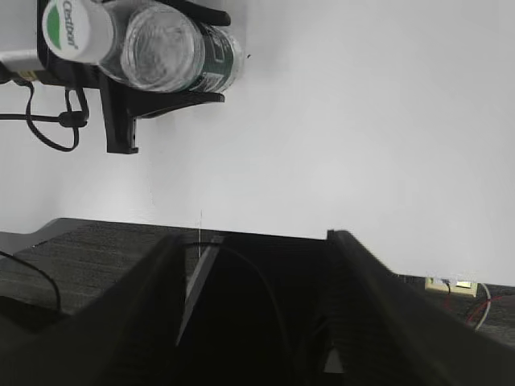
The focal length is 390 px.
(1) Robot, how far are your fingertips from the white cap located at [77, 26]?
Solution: About 0.159 m.
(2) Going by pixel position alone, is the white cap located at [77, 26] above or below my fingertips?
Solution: Above.
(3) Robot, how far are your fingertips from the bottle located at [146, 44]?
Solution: About 0.177 m.
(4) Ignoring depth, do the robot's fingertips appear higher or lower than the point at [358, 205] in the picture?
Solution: Lower.
